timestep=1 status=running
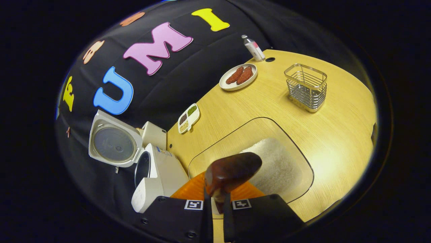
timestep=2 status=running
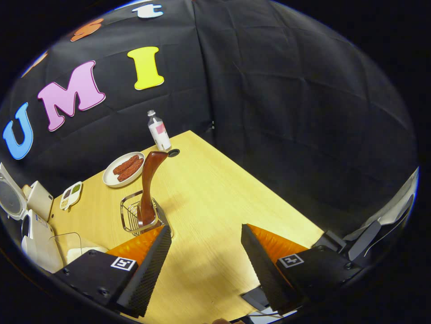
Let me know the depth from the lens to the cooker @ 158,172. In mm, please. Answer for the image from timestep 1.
The cooker @ 158,172 sits about 231 millimetres away.
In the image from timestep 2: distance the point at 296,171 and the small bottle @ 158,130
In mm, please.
roughly 708 millimetres
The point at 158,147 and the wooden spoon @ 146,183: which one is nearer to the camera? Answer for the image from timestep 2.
Going with the wooden spoon @ 146,183.
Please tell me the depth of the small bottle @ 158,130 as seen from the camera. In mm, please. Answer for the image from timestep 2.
527 millimetres from the camera.
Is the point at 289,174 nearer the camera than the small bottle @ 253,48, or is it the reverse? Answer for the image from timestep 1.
The point at 289,174, I think.
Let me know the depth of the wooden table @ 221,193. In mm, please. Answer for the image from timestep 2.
I'd estimate 368 millimetres.
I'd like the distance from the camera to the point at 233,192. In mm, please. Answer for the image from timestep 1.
Around 85 millimetres.
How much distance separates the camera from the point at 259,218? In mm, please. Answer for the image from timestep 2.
Maybe 290 millimetres.
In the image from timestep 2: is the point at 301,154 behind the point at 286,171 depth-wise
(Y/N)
N
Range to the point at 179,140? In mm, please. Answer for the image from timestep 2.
I'd say 654 millimetres.
